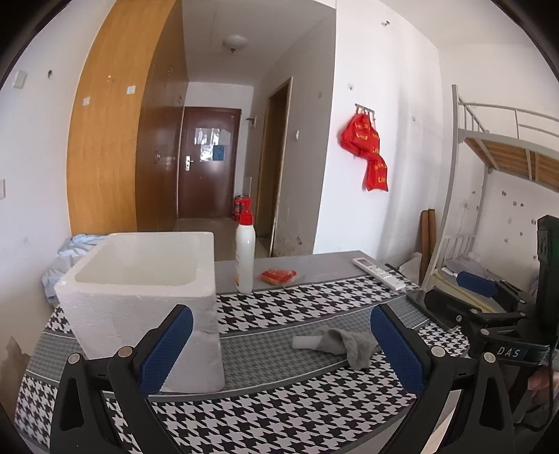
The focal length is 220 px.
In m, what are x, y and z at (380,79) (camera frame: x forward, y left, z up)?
(1.290, -0.845, 1.391)

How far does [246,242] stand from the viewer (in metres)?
0.42

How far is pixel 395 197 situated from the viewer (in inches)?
70.04

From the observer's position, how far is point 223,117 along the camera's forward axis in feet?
10.74

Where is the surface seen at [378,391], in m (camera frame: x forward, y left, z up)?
(0.234, -0.141, -0.216)

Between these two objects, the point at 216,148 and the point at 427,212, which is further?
the point at 216,148

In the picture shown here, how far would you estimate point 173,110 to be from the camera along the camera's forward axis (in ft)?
6.94

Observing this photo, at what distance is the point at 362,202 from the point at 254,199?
1869 millimetres

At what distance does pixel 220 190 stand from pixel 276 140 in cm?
156.8

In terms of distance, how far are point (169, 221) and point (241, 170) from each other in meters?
1.68

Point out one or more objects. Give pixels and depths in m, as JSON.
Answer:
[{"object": "white foam box", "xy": [139, 279], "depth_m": 0.289}]

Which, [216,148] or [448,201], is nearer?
[448,201]

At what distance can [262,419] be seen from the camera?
19.4cm

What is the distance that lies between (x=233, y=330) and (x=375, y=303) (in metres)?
0.32

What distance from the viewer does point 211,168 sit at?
11.634 ft

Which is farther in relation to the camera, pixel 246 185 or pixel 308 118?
pixel 246 185

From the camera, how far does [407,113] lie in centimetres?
150.1

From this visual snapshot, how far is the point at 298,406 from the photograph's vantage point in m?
0.22
